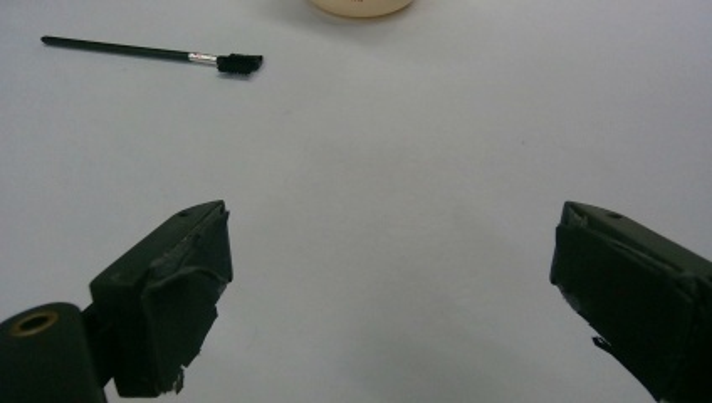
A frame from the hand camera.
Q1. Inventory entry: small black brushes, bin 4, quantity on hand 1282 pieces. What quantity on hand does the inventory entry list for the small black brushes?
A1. The entry lists 1282 pieces on hand.

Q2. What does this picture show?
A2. A robot gripper's two dark fingers are held open over a pale surface, with a thin black brush lying at the upper left and part of a cream-coloured object at the top edge.

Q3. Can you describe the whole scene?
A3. The view looks past two dark, worn gripper fingers, one on each side, toward a plain pale grey or white surface. A slim black brush with a silvery band lies at the upper left, and the base of a cream-coloured object pokes in at the top. The area between the fingers is empty.

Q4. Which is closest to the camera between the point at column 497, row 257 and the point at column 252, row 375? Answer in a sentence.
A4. Between the point at column 497, row 257 and the point at column 252, row 375, the one that comes first in depth is the point at column 252, row 375.

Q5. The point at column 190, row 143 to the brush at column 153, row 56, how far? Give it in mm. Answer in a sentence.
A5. The point at column 190, row 143 and the brush at column 153, row 56 are 92 mm apart.

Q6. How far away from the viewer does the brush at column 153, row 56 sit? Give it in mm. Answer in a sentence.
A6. From the look of it, the brush at column 153, row 56 is 258 mm from the camera.

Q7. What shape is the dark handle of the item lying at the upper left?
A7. Long, thin and straight

